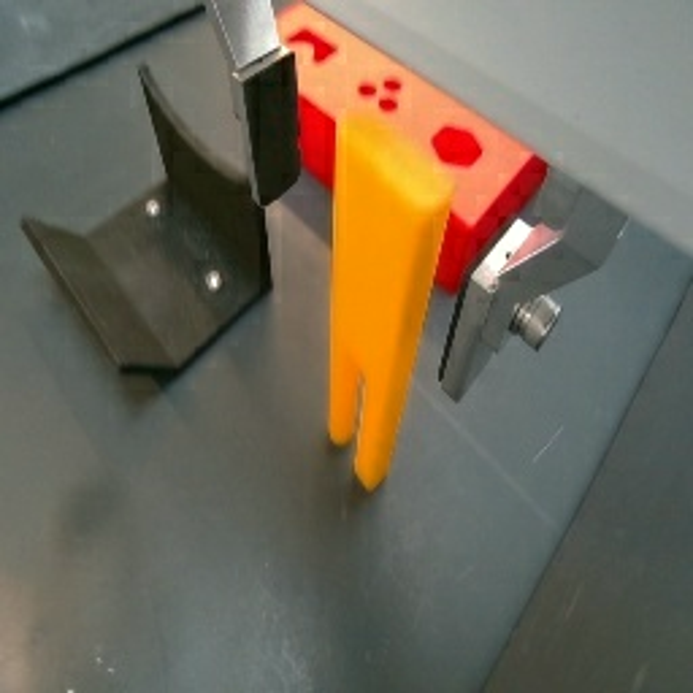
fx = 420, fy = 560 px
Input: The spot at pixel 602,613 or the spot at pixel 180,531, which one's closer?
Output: the spot at pixel 602,613
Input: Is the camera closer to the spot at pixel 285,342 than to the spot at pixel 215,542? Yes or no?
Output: no
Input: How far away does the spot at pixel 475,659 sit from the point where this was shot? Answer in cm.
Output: 20.0 centimetres
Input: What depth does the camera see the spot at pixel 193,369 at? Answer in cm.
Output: 26.5 centimetres
